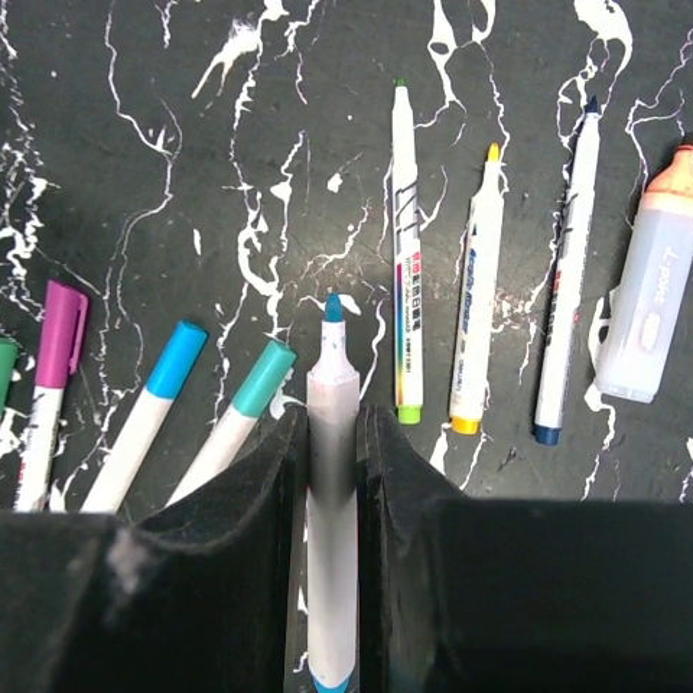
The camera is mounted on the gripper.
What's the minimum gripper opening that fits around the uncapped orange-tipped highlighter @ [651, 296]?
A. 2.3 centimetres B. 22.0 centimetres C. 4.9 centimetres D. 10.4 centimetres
A. 2.3 centimetres
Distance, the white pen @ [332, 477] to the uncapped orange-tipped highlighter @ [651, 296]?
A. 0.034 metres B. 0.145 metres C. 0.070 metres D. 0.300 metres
B. 0.145 metres
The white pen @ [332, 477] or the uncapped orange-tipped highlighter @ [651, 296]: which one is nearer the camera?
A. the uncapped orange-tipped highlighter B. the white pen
B. the white pen
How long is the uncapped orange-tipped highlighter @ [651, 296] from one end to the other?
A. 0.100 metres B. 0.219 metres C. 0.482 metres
A. 0.100 metres
